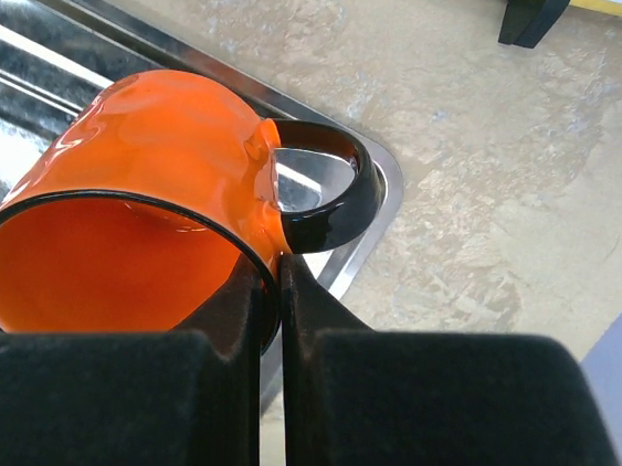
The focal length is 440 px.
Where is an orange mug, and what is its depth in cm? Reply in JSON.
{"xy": [132, 220], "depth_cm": 17.8}
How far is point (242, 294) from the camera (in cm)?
9.9
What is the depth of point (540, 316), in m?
0.333
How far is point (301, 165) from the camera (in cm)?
27.6
